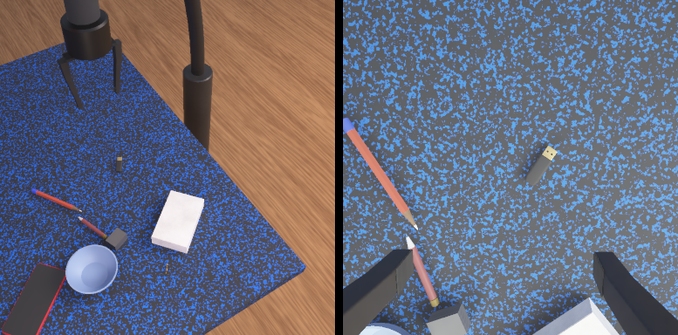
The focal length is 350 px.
How far away from the viewer does the plug at pixel <540, 166> sit? Round it. Write numbers in words.
=> Thirty-seven centimetres.
Is it more than 20 centimetres from the camera to the block at pixel <449, 321>? Write 1 for yes and 0 for no.
=> 1
What is the depth value of the pen at pixel <422, 273>? Round it. Write numbers in words.
=> Forty-one centimetres.
distance camera the pencil at pixel <376, 169>
Round it. Write numbers in words.
=> Thirty-nine centimetres.
What's the straight distance from the pencil at pixel <376, 169> over to point <670, 294>? Round it. Write numbers in words.
=> Thirty-six centimetres.
I'd like to know the distance between the block at pixel <449, 321> and the plug at pixel <540, 166>. Round it. Write numbers in words.
=> Twenty-one centimetres.
